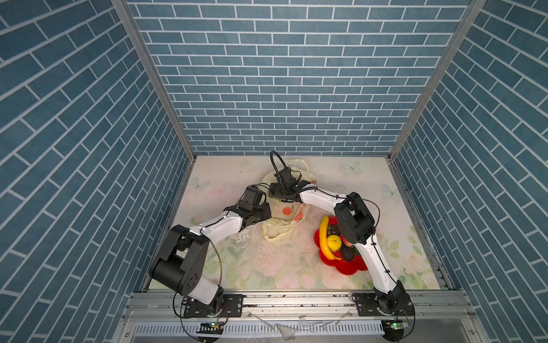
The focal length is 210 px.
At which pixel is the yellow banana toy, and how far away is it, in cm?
(323, 227), 87.2 cm
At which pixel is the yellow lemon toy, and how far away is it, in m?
(334, 242), 0.844 m
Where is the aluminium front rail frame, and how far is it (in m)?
(265, 318), 0.732 m
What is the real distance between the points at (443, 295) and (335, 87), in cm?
93.7
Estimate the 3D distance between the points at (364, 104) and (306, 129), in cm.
30.6
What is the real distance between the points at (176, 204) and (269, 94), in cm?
72.6
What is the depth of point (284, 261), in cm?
85.7
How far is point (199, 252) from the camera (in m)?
0.448
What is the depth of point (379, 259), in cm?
63.4
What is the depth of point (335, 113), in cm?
105.4
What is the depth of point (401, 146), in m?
1.194
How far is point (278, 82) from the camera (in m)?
0.929
